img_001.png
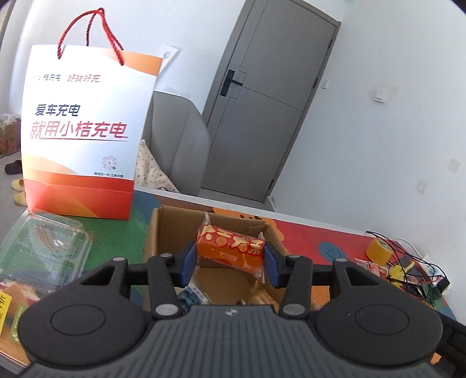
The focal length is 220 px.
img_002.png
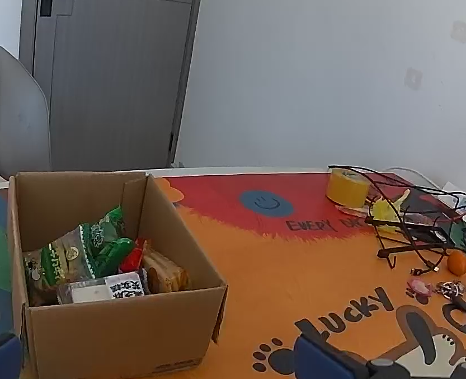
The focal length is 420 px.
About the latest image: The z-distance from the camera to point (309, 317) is 0.44 m.
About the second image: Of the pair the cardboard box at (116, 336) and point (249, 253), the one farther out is point (249, 253).
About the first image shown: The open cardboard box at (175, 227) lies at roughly 0.25 m from the camera.
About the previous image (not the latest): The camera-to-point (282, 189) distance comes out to 1.94 m.
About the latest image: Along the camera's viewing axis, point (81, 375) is 0.28 m out.
